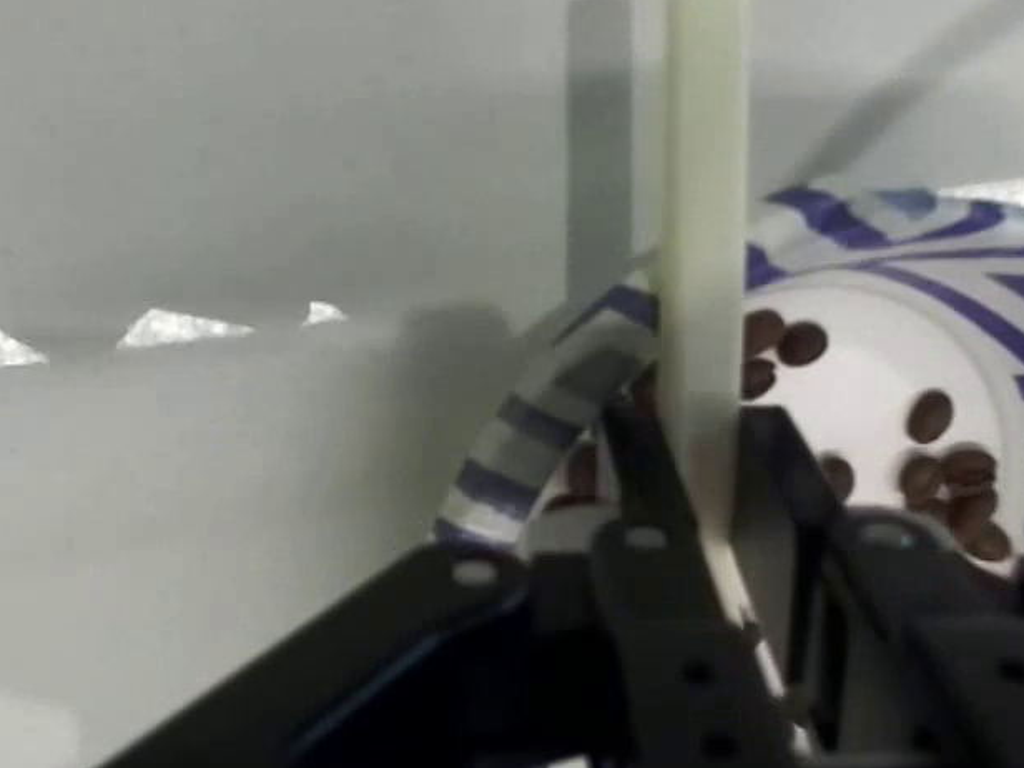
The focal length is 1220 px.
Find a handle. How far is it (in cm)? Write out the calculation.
Location: (707, 90)
Endpoints: (659, 245), (744, 248)
Size in the image = √((744 − 659)² + (248 − 245)²) = 85 px
Actual size ≈ 1.1 cm
Distance = focal length × actual size ÷ size in the image = 1220 × 1.1 ÷ 85 = 15.8 cm
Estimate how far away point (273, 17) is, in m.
0.163
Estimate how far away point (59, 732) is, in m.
0.193
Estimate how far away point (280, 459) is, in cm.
18.7
